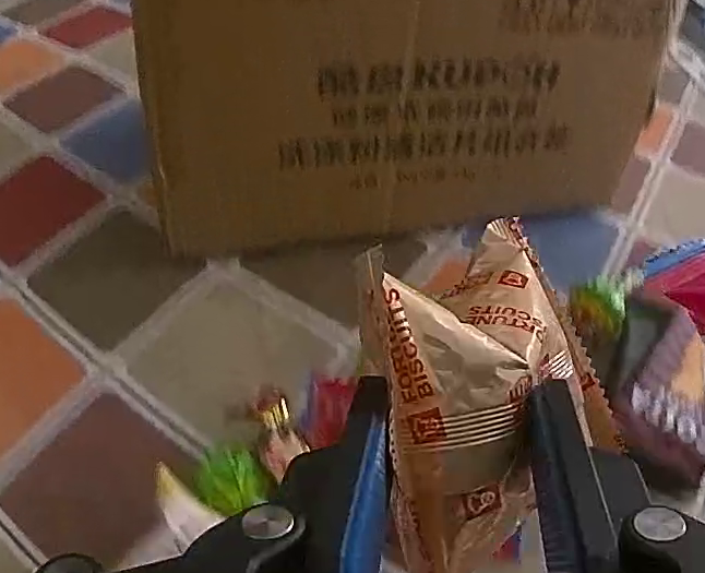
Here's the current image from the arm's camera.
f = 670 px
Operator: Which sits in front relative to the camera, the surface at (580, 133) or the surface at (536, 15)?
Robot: the surface at (536, 15)
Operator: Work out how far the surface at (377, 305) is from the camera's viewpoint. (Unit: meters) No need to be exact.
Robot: roughly 0.12 m
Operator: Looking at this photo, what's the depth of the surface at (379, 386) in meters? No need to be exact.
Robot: roughly 0.11 m
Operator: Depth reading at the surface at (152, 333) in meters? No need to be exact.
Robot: roughly 0.27 m
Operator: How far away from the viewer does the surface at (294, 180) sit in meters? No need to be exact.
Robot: roughly 0.27 m
